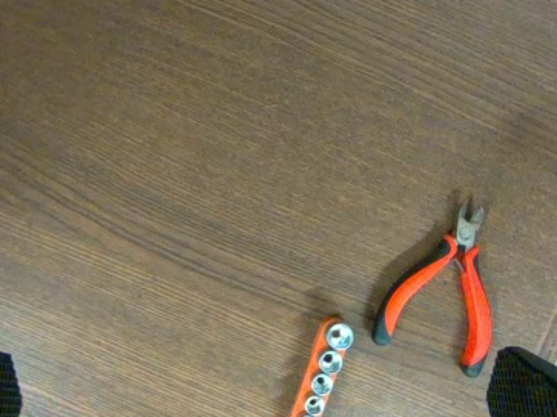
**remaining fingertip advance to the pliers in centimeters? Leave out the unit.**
20.5

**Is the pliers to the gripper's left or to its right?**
right

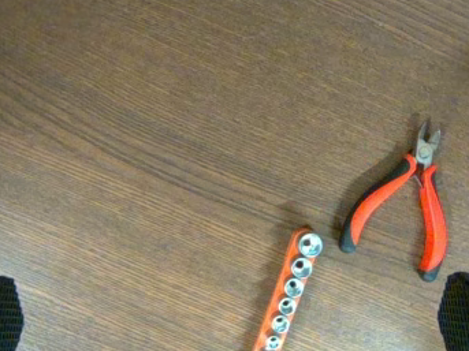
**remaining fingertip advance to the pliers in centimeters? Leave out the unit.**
20.7

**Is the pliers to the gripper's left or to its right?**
right

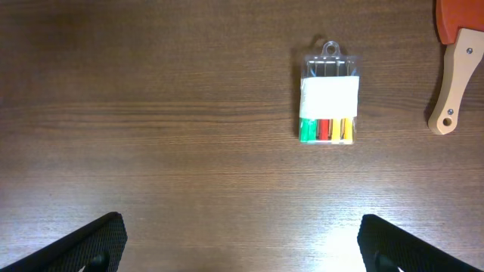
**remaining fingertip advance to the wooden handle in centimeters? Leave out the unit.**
24.4

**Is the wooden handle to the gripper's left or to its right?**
right

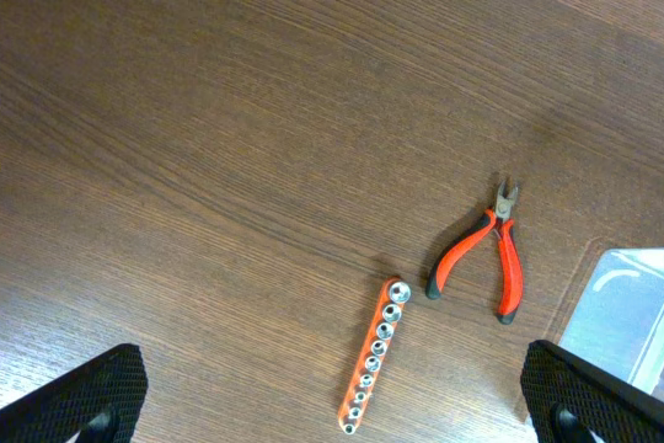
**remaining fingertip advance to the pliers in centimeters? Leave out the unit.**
21.2

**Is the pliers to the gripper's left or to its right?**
right

